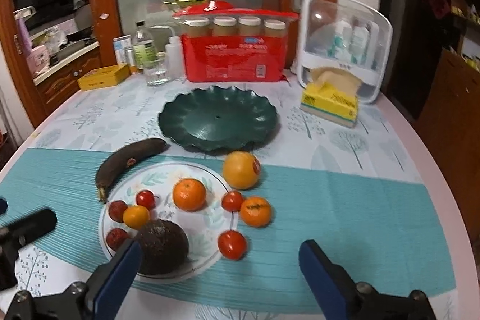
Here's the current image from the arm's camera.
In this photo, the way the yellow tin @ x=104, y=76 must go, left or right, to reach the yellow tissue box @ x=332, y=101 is right.
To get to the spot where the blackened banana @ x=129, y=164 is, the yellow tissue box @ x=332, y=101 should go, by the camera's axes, 40.2 cm left, 14.7 cm down and 6.4 cm back.
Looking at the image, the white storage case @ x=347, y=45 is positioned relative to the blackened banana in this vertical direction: up.
